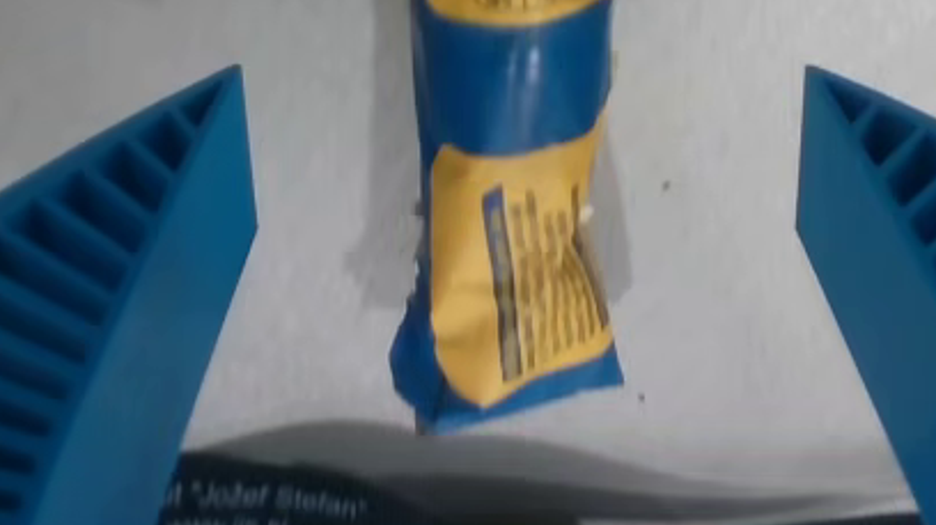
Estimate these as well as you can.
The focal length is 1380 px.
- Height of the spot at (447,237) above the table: 3.0 cm.
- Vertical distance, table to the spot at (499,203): 3.4 cm.
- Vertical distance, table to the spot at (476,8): 3.4 cm.
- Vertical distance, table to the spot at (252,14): 0.0 cm.
